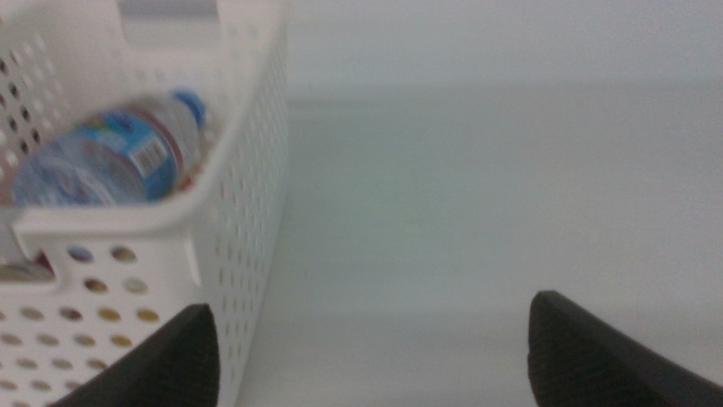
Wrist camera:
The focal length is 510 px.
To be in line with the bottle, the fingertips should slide 15.1 centimetres left.
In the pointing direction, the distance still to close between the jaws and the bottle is 19.9 centimetres.
